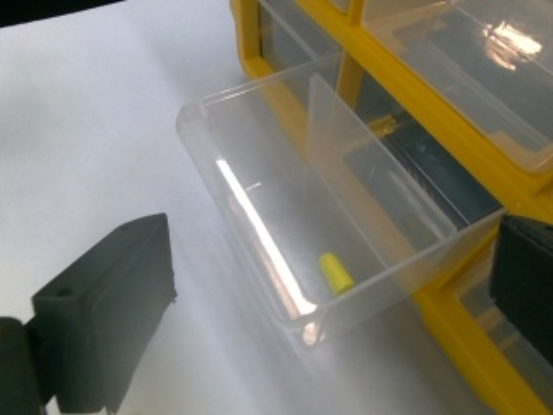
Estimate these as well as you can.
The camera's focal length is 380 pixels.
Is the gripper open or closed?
It is open.

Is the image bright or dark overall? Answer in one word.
Bright

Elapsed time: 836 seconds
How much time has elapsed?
The elapsed time is 836 seconds.

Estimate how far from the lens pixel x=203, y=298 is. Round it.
24 cm

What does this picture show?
A robot gripper's dark jaws are near a yellow-framed storage unit with a clear drawer pulled open, holding a small yellow object.

